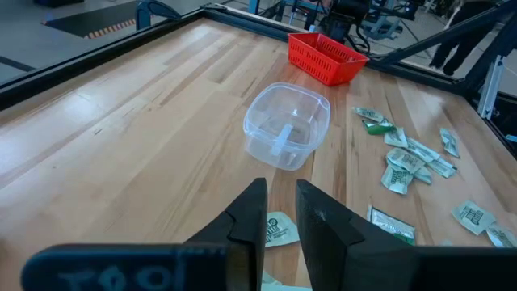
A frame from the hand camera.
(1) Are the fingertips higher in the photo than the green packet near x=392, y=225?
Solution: yes
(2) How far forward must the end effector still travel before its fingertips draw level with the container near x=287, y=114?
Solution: 314mm
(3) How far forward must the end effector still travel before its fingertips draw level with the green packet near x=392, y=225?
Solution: 142mm
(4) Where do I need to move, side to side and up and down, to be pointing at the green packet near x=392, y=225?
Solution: right 133mm, then down 121mm
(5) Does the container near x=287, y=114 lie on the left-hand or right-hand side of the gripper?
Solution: right
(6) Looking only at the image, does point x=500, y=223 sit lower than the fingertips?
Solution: yes
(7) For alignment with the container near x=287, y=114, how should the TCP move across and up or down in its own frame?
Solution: right 32mm, then down 37mm
